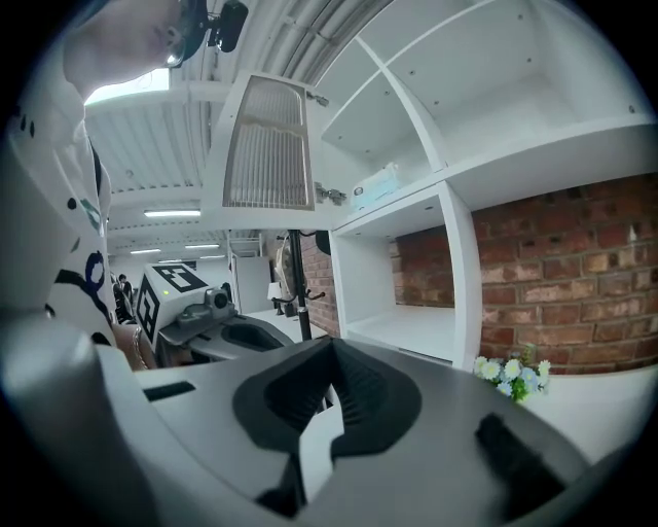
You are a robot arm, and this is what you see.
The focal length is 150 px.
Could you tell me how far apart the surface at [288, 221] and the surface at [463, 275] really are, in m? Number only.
0.340
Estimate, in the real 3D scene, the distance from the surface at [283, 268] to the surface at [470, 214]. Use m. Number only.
0.733
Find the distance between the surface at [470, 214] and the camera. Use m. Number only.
0.278
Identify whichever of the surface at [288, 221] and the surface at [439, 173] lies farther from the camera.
surface at [288, 221]
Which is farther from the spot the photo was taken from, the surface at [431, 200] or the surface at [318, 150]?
surface at [318, 150]
